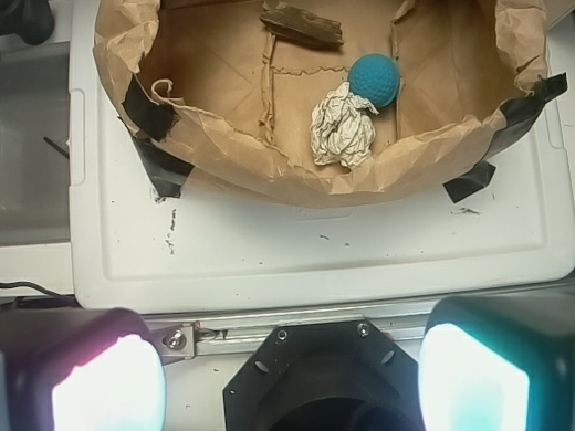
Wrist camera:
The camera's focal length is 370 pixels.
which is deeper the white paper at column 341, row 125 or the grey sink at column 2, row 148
The grey sink

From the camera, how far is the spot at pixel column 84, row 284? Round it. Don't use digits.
Twenty-eight centimetres

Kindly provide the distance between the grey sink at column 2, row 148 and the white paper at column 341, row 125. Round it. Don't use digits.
Thirty centimetres

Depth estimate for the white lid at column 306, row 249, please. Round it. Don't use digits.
Twenty-nine centimetres

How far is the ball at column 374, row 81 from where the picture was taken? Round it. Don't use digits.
Twenty-six centimetres

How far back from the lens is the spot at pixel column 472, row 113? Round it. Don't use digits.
Twenty-nine centimetres

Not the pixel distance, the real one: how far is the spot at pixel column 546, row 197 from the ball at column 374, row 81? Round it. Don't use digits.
Seventeen centimetres

